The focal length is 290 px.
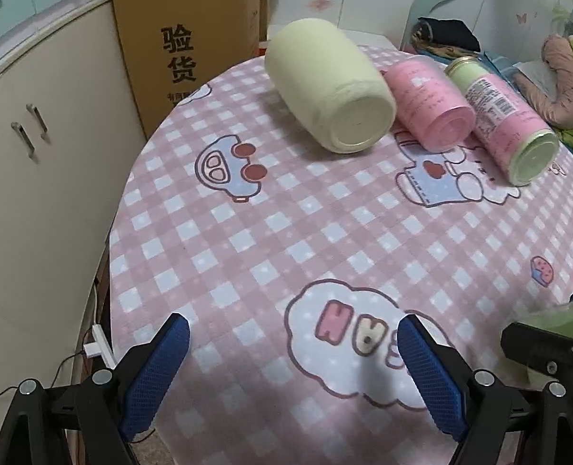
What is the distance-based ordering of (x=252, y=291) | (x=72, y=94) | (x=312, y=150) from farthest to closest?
(x=72, y=94), (x=312, y=150), (x=252, y=291)

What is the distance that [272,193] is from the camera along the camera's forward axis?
188 mm

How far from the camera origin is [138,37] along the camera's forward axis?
715mm

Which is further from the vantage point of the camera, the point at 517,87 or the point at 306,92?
the point at 517,87

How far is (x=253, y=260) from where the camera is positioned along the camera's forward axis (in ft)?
0.527

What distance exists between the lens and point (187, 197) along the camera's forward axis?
0.603ft

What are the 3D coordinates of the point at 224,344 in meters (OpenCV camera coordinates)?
(-0.031, 0.055, 0.133)

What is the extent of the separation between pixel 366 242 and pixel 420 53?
145.6cm

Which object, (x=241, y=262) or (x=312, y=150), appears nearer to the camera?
(x=241, y=262)

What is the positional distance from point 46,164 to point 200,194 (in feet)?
2.185

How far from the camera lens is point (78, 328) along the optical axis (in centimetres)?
70.2

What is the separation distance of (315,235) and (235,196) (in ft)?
0.188

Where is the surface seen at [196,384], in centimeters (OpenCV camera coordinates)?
(-4.3, 7.2, 12.1)

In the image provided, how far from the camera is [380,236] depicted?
0.173m

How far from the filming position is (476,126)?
0.729 ft

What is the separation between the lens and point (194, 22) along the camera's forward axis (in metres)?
0.699

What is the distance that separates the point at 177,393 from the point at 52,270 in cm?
74.1

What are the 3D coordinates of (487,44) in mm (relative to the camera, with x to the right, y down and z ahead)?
(1215, -1167, 1191)

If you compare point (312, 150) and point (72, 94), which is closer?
point (312, 150)

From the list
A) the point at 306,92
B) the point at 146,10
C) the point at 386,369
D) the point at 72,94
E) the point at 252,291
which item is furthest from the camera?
the point at 146,10

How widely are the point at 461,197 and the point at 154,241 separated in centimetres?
21.9

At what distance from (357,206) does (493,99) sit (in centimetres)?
17.4

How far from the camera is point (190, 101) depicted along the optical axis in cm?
25.1
